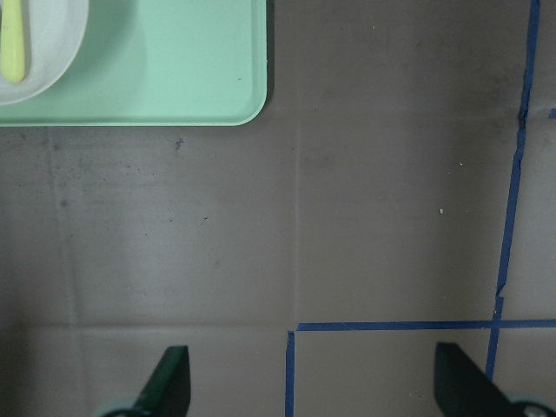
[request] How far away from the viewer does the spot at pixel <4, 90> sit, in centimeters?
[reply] 38.8
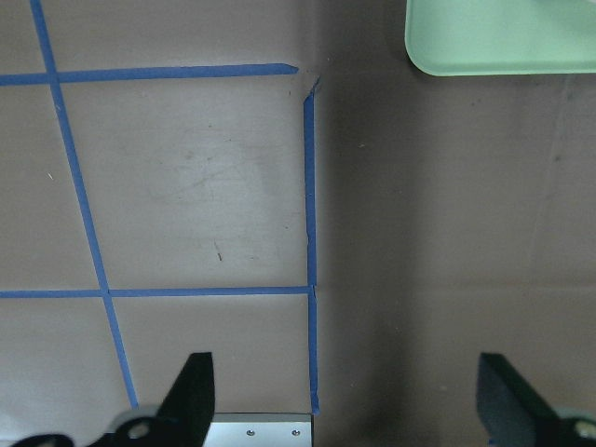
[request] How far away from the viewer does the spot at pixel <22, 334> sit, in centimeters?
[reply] 52.4
